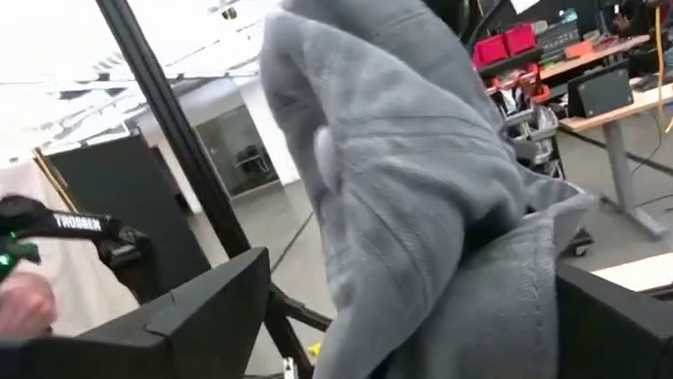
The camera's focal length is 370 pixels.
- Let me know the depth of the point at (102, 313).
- Its depth is about 2.116 metres.
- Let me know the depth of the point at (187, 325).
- Its depth is about 0.064 metres.
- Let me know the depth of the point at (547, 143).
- Its depth is about 2.047 metres.
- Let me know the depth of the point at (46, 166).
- Its depth is about 2.150 metres.
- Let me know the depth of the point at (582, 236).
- Its depth is about 2.085 metres.
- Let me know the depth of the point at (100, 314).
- Its depth is about 2.100 metres.
